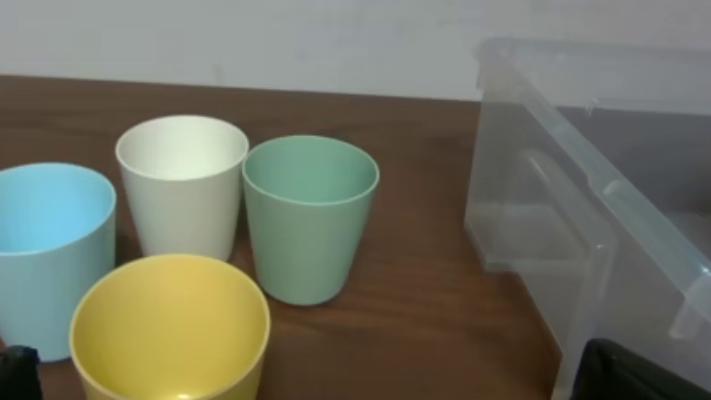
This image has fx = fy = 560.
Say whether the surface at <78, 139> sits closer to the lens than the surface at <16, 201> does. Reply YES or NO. NO.
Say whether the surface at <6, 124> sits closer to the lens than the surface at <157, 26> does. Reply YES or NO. YES.
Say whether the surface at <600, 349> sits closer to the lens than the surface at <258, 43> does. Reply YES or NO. YES.
